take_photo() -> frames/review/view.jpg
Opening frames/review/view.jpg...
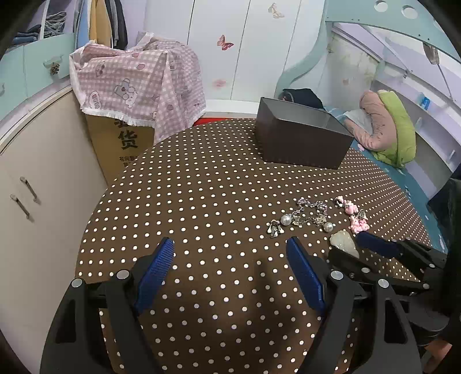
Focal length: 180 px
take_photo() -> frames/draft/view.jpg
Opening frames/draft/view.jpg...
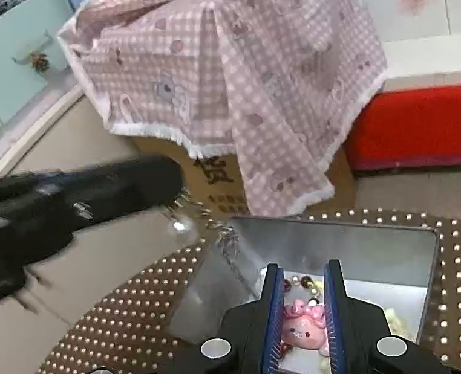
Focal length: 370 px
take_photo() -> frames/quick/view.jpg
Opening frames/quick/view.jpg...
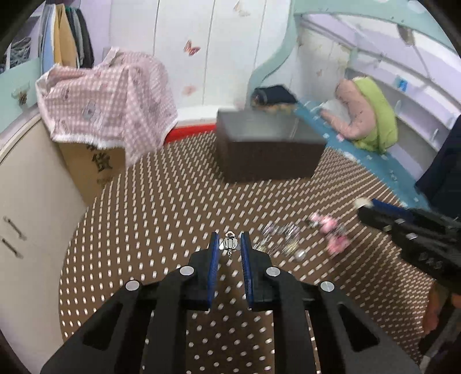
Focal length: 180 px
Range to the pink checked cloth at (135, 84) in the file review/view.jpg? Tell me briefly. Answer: Depth: 516 millimetres.
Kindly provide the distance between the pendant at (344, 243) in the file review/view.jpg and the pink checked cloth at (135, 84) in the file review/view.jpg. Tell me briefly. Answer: I'd say 770 millimetres.
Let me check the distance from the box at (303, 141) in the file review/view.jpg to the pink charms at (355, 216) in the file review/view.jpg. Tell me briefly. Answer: That's roughly 128 millimetres.
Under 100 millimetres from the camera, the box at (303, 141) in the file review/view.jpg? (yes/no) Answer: No
